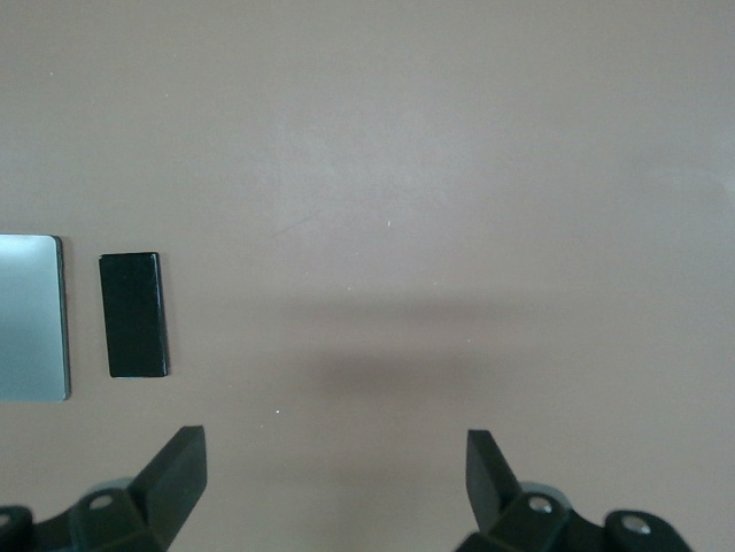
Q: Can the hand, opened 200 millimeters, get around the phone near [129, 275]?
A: Yep
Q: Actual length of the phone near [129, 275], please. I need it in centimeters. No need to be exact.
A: 15 centimeters
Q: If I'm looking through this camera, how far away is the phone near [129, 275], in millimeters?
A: 546 millimeters
